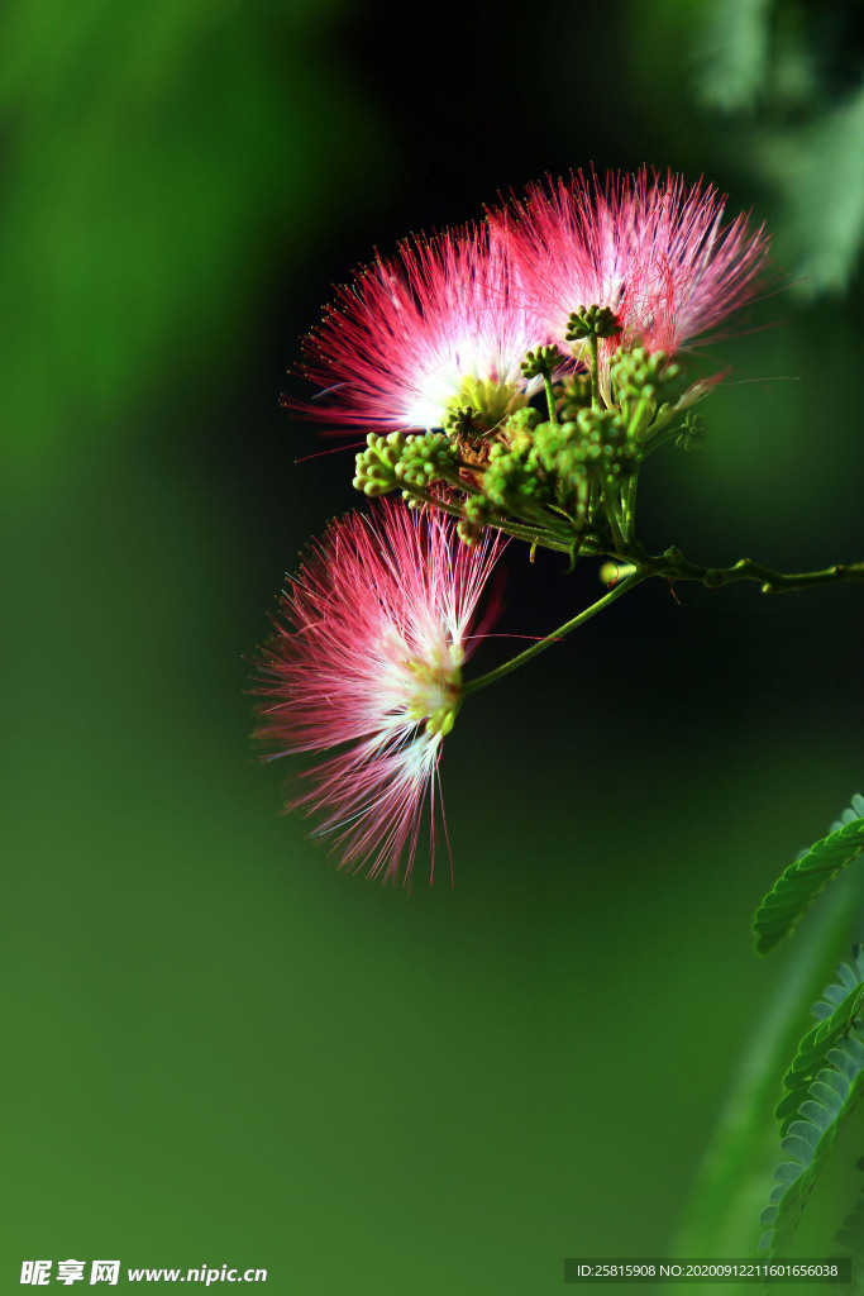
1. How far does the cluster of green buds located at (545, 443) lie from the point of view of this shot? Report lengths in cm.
20.6 centimeters.
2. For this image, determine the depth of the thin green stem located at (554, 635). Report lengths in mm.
203 millimeters.
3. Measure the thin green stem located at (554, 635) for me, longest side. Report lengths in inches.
1.0 inches.
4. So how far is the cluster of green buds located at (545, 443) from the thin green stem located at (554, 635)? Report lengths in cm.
2.4 centimeters.
